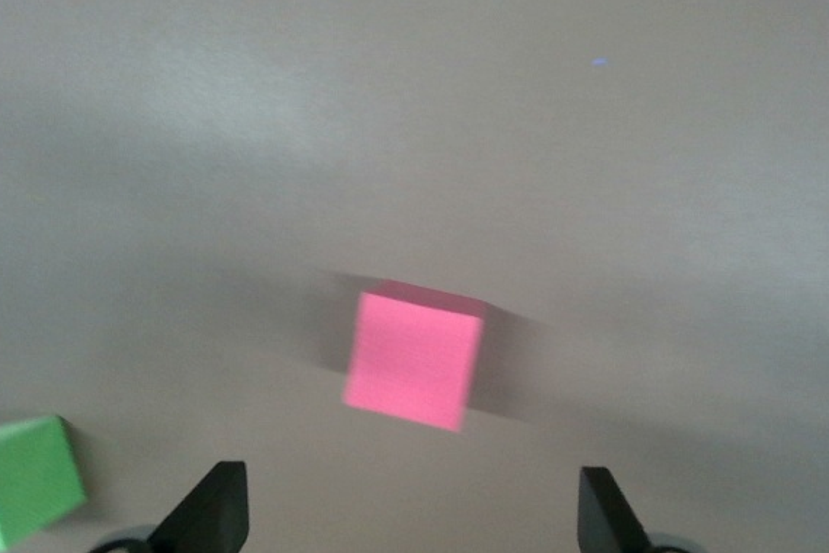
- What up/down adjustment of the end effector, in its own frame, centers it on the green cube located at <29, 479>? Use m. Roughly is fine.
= down: 0.07
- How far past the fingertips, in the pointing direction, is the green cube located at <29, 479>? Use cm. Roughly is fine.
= 17
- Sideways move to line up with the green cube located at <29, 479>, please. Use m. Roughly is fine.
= left: 0.25
